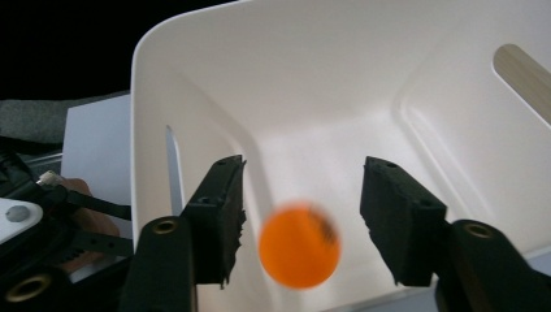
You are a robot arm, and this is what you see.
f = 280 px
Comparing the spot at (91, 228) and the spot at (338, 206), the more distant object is the spot at (338, 206).
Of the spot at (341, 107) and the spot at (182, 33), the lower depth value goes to the spot at (182, 33).
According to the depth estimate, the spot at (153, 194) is 5.1 inches from the camera.
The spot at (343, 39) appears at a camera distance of 9.1 inches.
